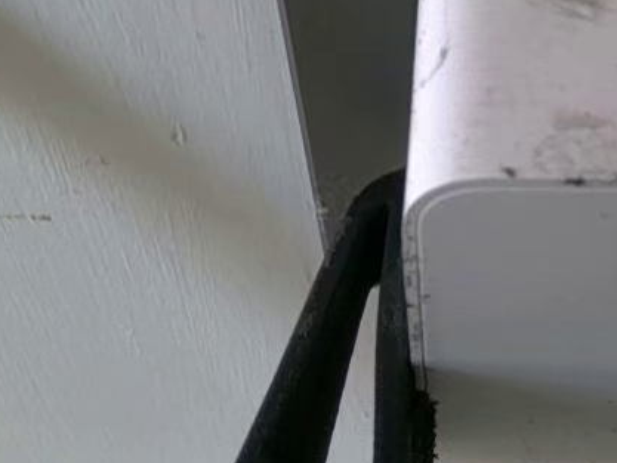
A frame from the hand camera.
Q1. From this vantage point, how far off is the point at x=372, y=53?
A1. 12.8 cm.

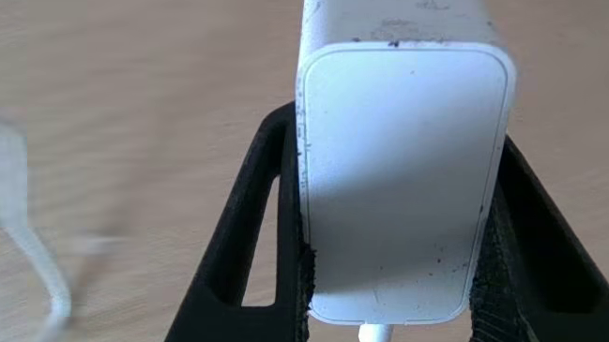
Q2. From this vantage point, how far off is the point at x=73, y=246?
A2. 23.8 cm.

